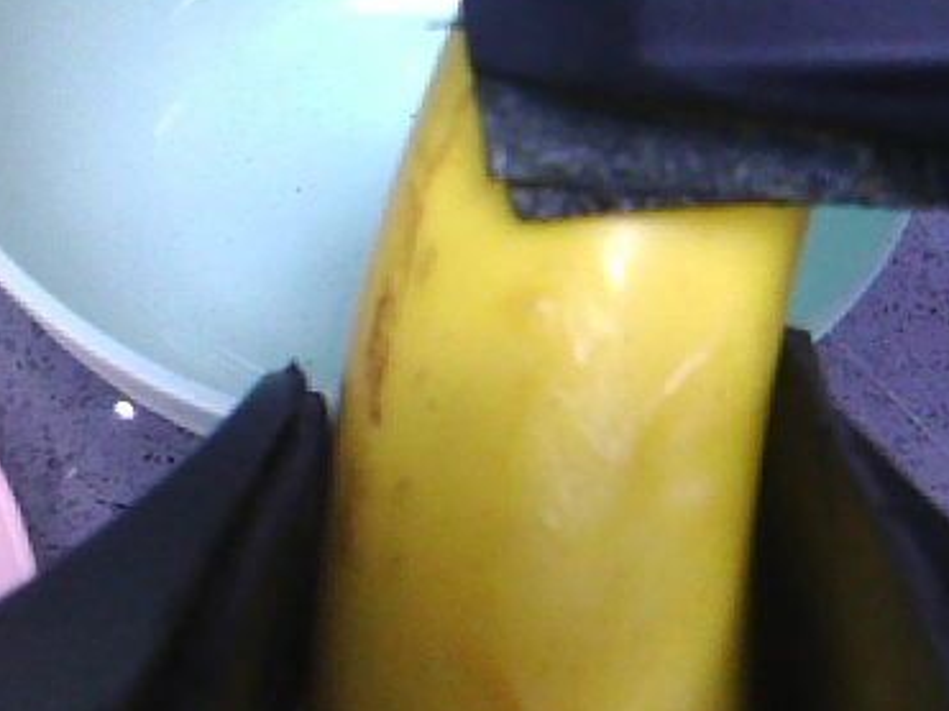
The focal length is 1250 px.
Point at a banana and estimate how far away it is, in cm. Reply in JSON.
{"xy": [530, 632], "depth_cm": 9.9}
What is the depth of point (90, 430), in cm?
26.8
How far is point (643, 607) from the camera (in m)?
0.100
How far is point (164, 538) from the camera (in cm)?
8.8
